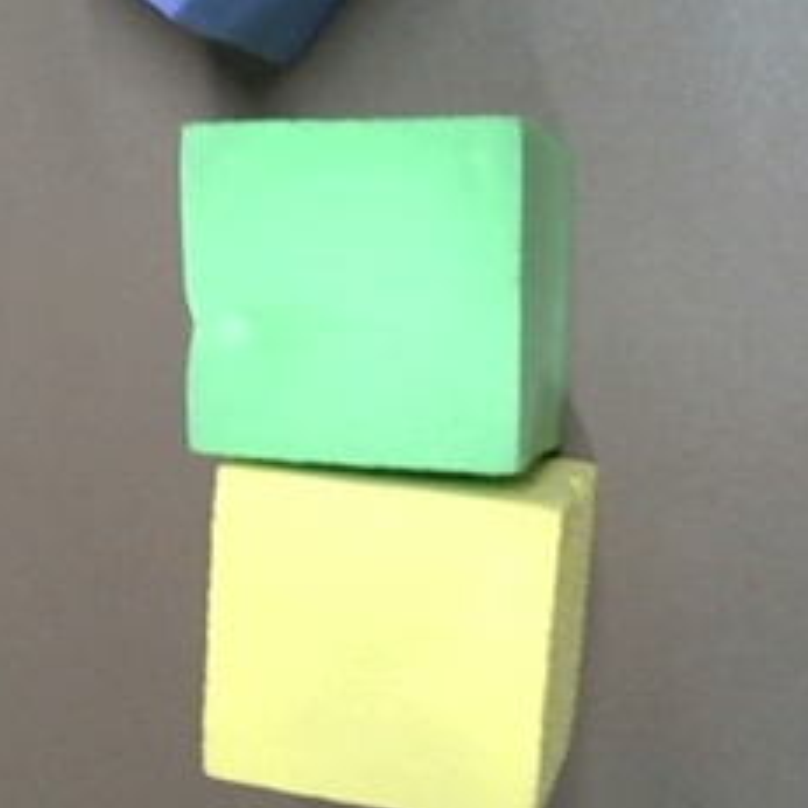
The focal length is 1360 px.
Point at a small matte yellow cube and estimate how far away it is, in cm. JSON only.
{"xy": [393, 610], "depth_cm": 24.0}
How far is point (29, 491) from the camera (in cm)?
32.6
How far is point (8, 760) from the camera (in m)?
0.337
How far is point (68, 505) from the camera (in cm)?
32.3
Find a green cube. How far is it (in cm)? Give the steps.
Location: (376, 260)
Edge pixels: (377, 120), (377, 466)
Size in the image = 466 - 120 = 346 px
Real size ~ 5.9 cm
Distance from the camera = focal length * real size / size in the image = 1360 * 5.9 / 346 = 23.2 cm
